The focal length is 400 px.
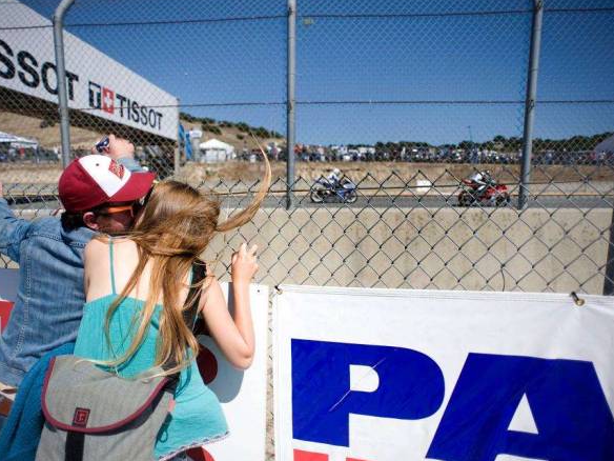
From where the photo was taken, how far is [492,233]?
3.62 m

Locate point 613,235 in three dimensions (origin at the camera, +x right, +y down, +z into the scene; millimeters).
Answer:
(1147, 18, 1538)

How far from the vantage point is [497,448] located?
1420 millimetres

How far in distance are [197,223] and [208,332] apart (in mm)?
423

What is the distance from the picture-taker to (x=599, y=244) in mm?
3540

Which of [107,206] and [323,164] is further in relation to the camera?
[323,164]

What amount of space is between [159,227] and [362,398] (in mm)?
974

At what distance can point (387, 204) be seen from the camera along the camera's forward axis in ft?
11.0

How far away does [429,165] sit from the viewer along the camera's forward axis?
3784 mm

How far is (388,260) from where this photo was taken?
3.76 m

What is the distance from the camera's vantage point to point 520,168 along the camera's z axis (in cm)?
329

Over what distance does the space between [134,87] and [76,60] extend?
145 inches

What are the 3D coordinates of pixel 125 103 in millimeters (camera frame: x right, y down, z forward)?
(-6034, -4208, 13012)

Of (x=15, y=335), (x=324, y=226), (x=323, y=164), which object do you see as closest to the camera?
(x=15, y=335)

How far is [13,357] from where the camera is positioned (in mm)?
1424

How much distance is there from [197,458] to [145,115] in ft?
50.4

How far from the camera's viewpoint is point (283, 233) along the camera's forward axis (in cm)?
362

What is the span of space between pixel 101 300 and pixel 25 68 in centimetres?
937

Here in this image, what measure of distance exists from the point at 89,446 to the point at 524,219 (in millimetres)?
3511

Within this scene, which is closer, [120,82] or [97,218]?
[97,218]

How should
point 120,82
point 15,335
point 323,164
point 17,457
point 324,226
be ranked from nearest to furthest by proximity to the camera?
point 17,457 < point 15,335 < point 324,226 < point 323,164 < point 120,82

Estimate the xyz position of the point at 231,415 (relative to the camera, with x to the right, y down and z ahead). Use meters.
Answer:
(-0.31, 0.77, 1.63)

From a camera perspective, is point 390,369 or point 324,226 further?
point 324,226
